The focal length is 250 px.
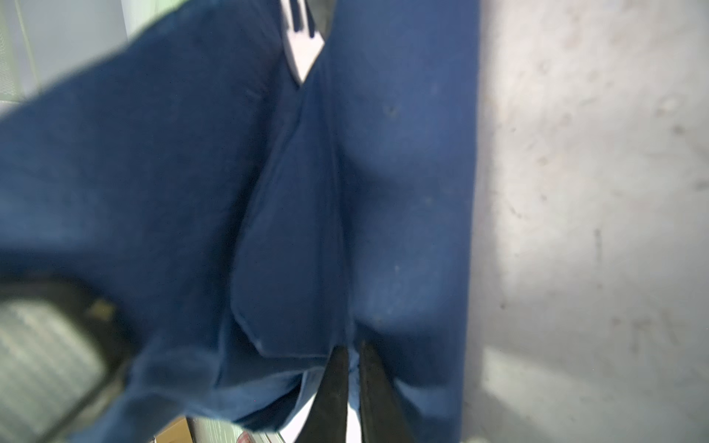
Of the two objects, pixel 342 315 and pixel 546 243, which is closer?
pixel 546 243

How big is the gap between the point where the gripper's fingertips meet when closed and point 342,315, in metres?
0.014

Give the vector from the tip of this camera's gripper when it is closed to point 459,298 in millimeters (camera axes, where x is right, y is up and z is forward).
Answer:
(33, 27, -22)

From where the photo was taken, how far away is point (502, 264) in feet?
0.221

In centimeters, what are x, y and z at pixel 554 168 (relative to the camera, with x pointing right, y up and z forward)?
(4.6, 1.0, 5.6)

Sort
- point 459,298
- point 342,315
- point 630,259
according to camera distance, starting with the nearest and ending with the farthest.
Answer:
1. point 630,259
2. point 459,298
3. point 342,315

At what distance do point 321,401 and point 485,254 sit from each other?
0.191ft

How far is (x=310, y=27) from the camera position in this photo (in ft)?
0.316

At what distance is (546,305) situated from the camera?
62 millimetres

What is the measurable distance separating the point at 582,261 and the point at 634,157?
0.071 ft

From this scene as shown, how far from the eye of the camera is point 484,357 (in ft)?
0.246

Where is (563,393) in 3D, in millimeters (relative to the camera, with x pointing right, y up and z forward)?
(54, -42, 62)

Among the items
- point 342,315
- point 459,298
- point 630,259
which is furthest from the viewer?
point 342,315

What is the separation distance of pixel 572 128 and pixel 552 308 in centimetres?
3.9

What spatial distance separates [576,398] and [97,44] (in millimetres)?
705

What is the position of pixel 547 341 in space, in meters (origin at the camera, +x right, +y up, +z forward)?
(0.050, -0.030, 0.063)

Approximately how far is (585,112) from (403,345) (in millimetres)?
74

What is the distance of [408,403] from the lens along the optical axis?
85mm

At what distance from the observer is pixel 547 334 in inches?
2.47

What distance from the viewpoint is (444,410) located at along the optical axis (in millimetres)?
80

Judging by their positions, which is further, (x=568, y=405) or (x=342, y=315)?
(x=342, y=315)

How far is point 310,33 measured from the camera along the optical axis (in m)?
0.097

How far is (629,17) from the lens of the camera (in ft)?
0.148

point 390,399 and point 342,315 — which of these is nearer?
point 390,399
